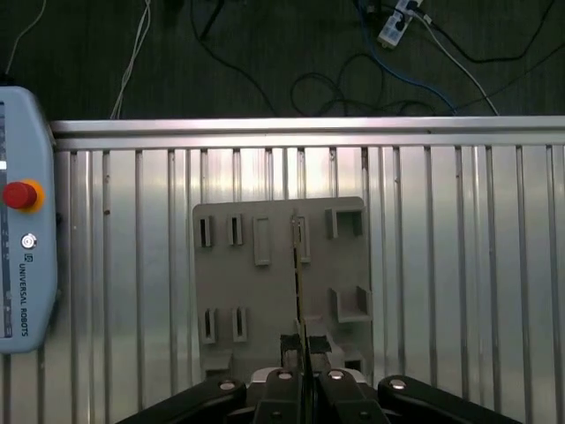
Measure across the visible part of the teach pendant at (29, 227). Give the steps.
True size ≈ 28.9 cm
Endpoints: (29, 92), (29, 352)
Size in the image = 352 - 92 = 260 px
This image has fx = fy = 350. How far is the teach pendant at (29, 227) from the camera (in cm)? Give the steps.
Distance from the camera = focal length * true size / size in the image = 350 * 28.9 / 260 = 38.9 cm
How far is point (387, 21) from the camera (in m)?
1.28
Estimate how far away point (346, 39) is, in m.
1.30
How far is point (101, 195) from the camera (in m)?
0.43
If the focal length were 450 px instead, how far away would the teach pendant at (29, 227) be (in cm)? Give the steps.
Distance from the camera = focal length * true size / size in the image = 450 * 28.9 / 260 = 50.0 cm
